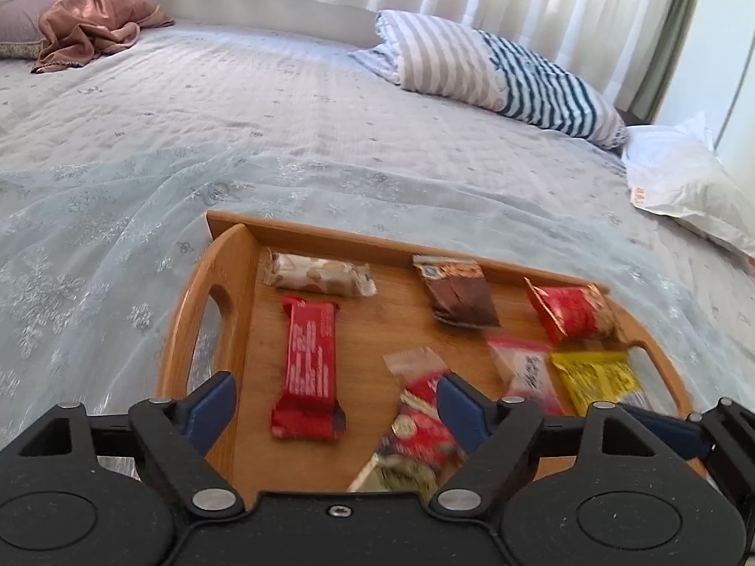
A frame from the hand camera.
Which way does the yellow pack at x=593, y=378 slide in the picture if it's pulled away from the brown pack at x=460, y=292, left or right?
Right
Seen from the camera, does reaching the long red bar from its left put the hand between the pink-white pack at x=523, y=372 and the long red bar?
No
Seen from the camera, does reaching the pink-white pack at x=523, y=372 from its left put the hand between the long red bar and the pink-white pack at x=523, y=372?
Yes
